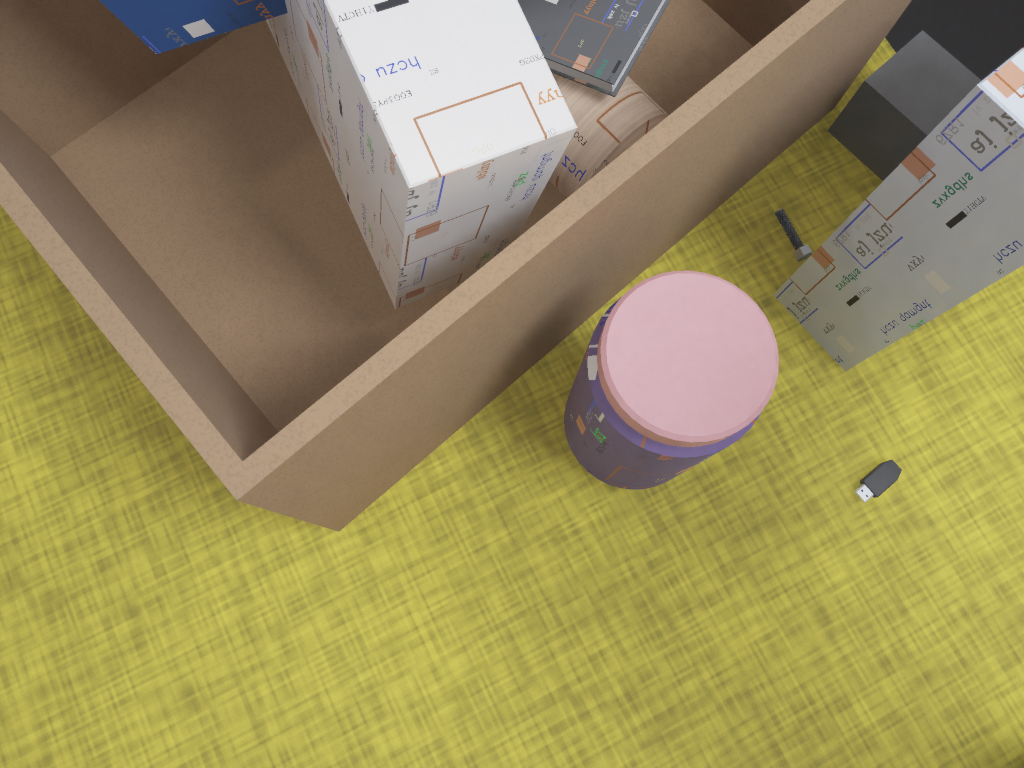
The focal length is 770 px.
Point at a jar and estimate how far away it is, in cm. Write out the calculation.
Pixel: (669, 379)
Opposite edges: (619, 298), (710, 456)
Size in pixels = sqrt((710 - 619)^2 + (456 - 298)^2) = 182 px
Physical size ≈ 7.3 cm
Distance from the camera = focal length * physical size / size in pixels = 770 * 7.3 / 182 = 30.9 cm
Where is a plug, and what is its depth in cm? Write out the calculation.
Pixel: (878, 480)
Opposite edges: (859, 497), (896, 464)
Size in pixels = sqrt((896 - 859)^2 + (497 - 464)^2) = 50 px
Physical size ≈ 2.8 cm
Distance from the camera = focal length * physical size / size in pixels = 770 * 2.8 / 50 = 43.1 cm
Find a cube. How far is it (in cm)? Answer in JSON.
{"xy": [902, 104], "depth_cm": 43.2}
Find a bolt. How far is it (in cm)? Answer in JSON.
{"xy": [793, 236], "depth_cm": 45.9}
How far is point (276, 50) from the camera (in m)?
0.488
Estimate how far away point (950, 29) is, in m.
1.619
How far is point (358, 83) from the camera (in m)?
0.255
